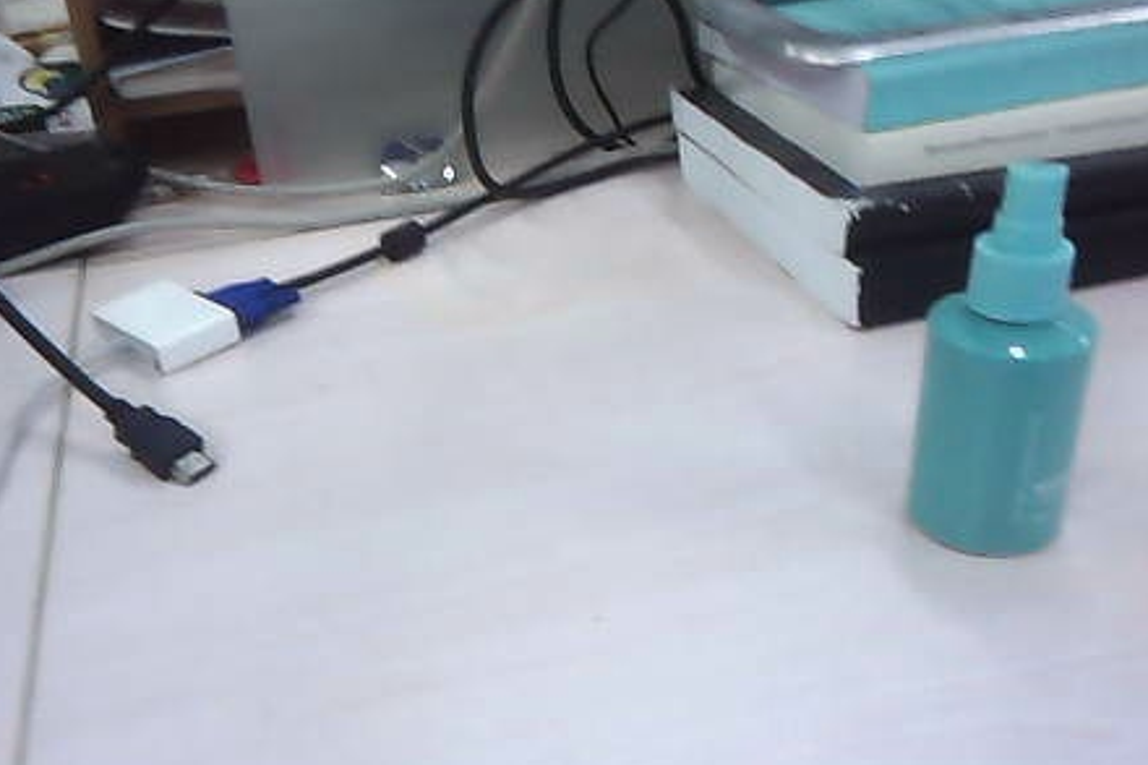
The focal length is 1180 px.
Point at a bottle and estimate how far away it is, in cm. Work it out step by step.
Pixel: (1011, 340)
Endpoints: (970, 552), (1043, 162)
Span in pixels = sqrt((1043 - 970)^2 + (552 - 162)^2) = 397 px
Physical span: about 11.7 cm
Distance from the camera = focal length * physical span / span in pixels = 1180 * 11.7 / 397 = 34.8 cm
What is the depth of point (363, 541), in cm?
39.0
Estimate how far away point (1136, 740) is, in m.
0.30
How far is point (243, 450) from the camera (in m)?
0.44
